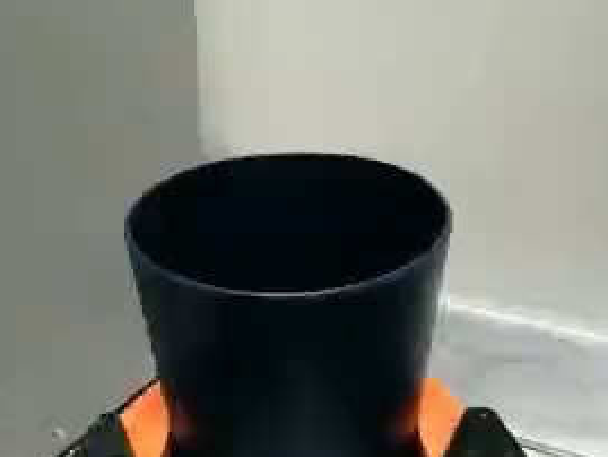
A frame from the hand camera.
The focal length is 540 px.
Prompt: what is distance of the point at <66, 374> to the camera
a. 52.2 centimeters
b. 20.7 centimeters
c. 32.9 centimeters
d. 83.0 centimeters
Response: c

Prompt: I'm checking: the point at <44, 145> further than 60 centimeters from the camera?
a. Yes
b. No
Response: b

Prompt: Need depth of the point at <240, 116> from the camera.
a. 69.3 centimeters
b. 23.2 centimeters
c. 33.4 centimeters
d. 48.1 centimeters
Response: d

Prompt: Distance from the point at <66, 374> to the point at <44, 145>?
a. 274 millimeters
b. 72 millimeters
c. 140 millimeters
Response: c

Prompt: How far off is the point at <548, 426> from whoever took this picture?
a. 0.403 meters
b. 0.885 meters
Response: a

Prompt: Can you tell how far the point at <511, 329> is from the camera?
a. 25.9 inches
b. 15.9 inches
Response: b

